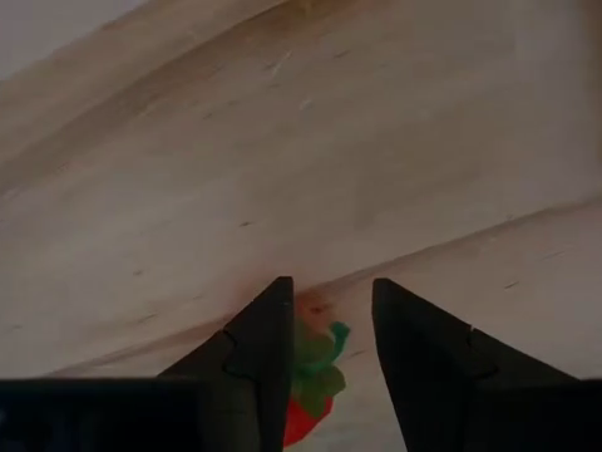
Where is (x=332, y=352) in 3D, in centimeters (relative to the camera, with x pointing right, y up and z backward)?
(1.1, -4.3, -13.8)

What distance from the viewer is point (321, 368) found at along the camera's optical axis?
0.117 metres

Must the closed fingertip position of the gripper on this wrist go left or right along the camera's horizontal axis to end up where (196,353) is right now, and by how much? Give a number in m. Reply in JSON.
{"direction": "left", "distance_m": 0.026}

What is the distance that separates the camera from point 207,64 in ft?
0.346

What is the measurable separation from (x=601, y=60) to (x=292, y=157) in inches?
3.26

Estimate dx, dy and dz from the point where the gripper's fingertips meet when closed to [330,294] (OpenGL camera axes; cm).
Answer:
(0.1, -0.3, -2.8)

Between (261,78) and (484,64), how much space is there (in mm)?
58

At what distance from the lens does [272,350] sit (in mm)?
68

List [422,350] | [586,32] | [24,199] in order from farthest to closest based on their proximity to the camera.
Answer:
[24,199], [586,32], [422,350]

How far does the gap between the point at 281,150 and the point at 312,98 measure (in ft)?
0.055

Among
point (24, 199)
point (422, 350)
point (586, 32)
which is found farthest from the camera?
point (24, 199)

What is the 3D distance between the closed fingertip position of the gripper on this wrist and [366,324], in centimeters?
4.0

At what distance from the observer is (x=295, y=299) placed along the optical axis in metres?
0.139

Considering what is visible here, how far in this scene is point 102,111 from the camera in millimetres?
111

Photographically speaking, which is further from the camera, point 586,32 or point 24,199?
point 24,199

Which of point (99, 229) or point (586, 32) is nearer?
point (586, 32)

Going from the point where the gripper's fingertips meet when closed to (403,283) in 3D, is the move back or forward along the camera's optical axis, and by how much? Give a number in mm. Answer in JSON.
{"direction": "forward", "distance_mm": 26}

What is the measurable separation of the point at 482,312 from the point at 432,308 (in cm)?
6.6

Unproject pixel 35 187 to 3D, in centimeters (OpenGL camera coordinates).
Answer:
(-8.1, 1.2, -12.2)

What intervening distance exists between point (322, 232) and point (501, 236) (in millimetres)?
56

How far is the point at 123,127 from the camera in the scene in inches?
4.46

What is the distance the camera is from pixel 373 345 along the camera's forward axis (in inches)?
5.82

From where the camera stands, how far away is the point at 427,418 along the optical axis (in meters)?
0.073

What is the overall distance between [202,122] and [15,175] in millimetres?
60

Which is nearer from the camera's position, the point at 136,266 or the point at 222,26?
the point at 222,26

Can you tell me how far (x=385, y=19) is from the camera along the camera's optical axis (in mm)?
100

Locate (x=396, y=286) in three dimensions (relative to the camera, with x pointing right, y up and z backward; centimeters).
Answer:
(2.3, -1.5, -9.9)
